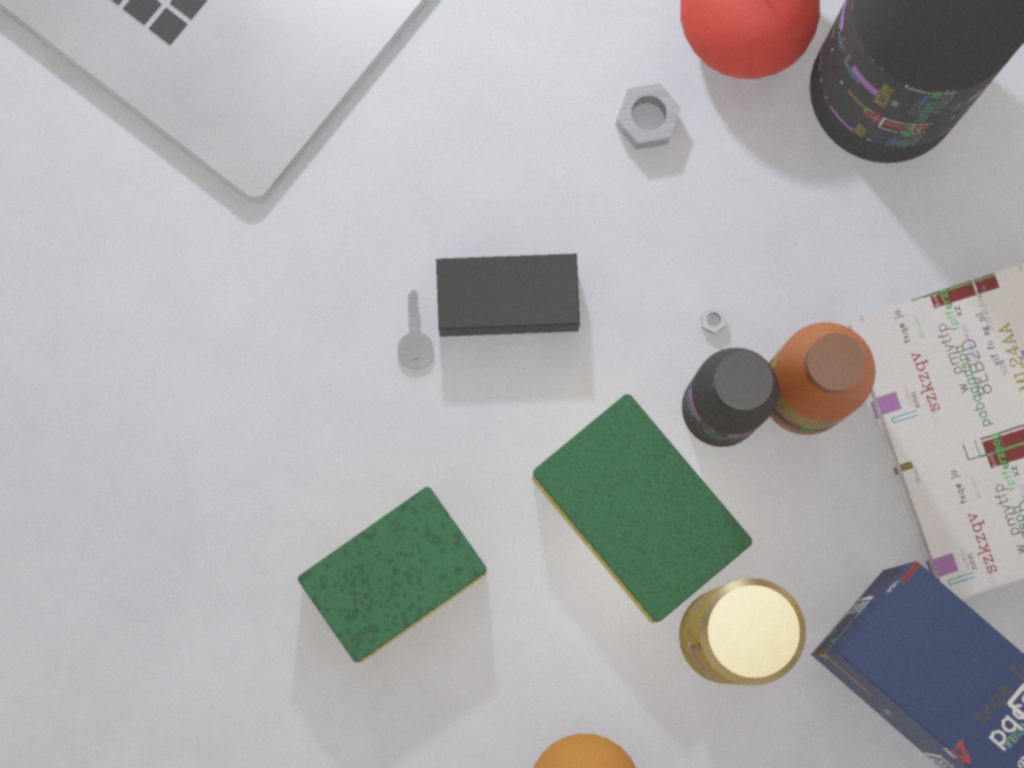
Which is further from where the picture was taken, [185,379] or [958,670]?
[185,379]

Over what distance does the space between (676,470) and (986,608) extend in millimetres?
193

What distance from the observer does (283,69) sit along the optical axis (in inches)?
48.87

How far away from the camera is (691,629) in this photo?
1.130 metres

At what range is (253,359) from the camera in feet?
4.041

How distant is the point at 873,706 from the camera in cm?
119.4

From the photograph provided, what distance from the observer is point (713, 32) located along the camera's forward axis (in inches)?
47.11

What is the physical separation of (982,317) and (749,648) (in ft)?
0.852

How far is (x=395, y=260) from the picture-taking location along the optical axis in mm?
1240

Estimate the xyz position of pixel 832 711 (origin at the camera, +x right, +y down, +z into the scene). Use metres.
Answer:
(0.177, 0.181, 1.208)

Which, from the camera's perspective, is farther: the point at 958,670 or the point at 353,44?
the point at 353,44

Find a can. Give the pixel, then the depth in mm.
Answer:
[743,633], 1080 mm

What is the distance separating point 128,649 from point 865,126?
49.7 cm

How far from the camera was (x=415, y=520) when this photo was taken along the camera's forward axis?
1186mm

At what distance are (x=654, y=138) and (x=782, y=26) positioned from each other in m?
0.097

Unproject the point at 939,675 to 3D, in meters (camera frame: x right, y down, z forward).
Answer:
(0.217, 0.148, 1.111)

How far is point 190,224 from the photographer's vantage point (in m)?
1.242
